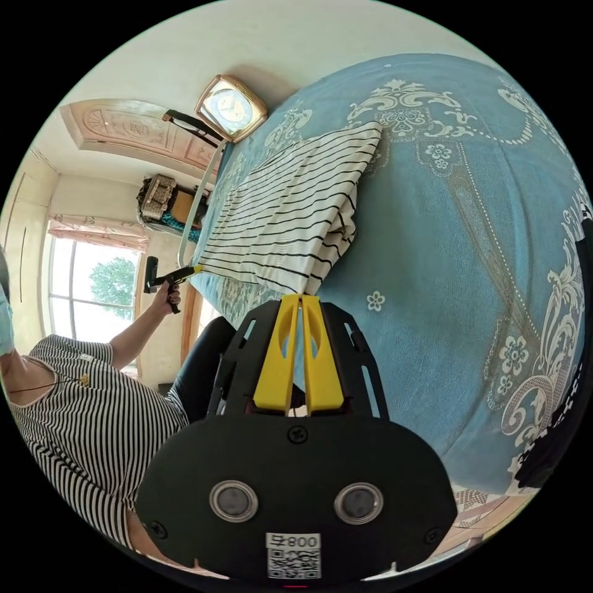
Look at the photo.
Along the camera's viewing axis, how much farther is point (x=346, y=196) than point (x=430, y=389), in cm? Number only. 5.5
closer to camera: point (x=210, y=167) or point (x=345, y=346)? point (x=345, y=346)
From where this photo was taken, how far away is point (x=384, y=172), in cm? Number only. 18.6
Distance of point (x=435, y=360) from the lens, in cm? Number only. 13.1
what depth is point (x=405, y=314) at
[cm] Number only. 16.1
